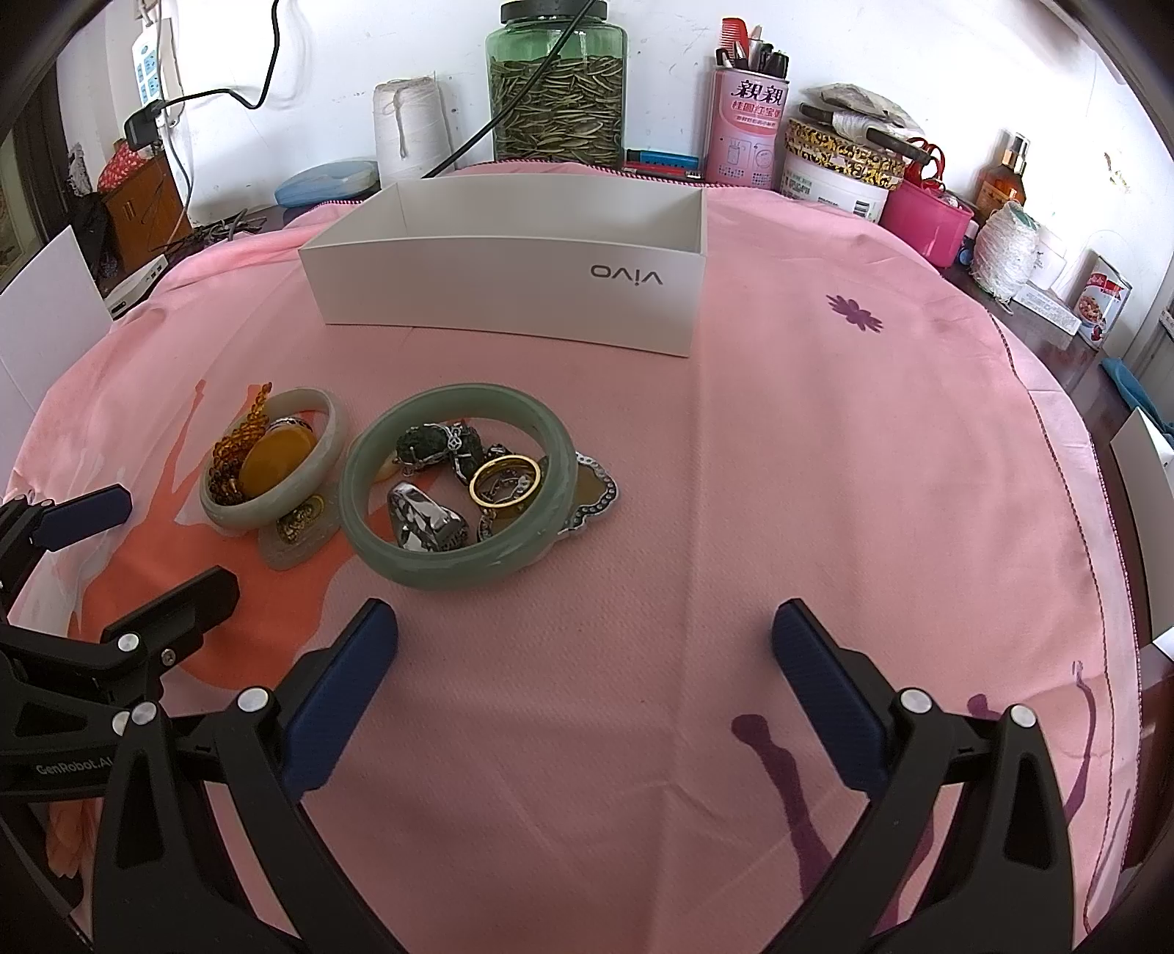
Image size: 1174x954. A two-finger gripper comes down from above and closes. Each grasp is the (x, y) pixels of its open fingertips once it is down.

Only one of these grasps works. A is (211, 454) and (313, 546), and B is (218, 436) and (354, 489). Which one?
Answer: A

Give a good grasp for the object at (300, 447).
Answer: [[194, 536], [359, 386]]

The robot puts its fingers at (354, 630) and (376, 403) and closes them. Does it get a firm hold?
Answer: No

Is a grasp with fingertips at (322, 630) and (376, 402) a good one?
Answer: No

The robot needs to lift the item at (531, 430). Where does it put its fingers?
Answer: [[328, 547], [591, 437]]

